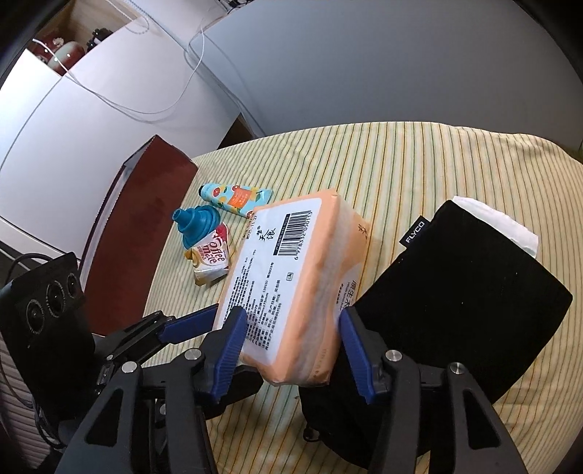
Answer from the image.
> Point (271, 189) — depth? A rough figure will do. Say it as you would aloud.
Two hundred twenty-eight millimetres
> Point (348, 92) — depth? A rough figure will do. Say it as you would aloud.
Four hundred sixty-three millimetres
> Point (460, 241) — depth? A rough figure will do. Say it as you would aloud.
Ninety-five millimetres
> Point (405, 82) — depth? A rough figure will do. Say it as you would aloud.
Three hundred seventy millimetres
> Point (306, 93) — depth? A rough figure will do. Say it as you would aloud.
Five hundred seven millimetres
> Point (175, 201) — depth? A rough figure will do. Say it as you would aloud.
Three hundred twelve millimetres
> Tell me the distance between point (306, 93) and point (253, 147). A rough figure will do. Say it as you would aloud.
Three hundred eighty-eight millimetres
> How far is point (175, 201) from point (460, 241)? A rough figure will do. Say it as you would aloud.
Three hundred fifty-five millimetres
